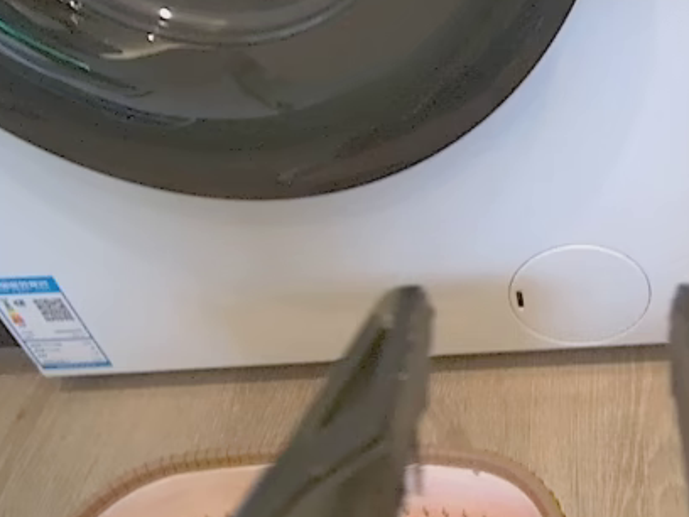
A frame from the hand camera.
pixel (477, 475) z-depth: 0.49 m.
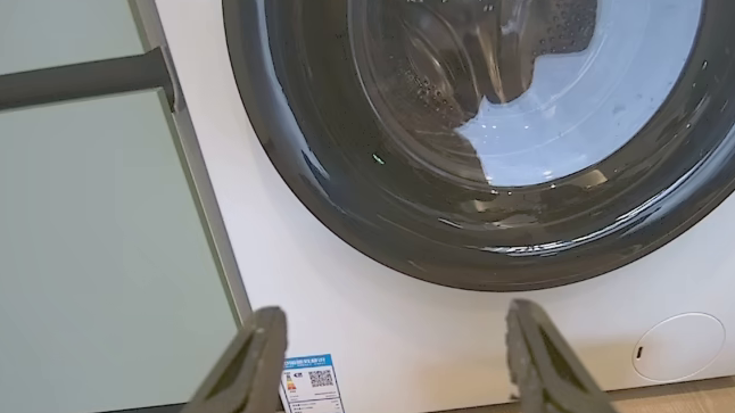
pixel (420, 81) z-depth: 0.52 m.
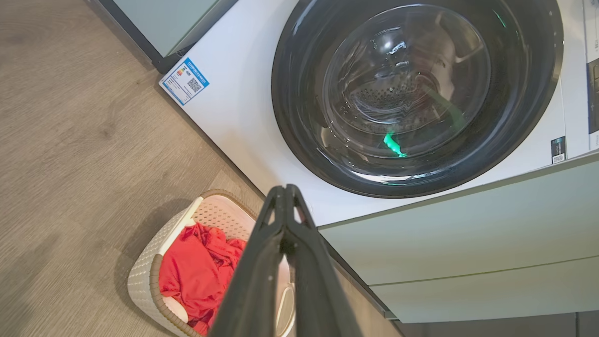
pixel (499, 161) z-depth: 0.49 m.
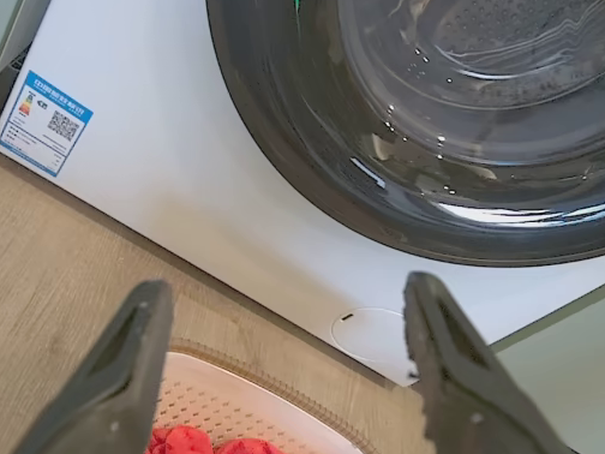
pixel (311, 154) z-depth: 0.52 m.
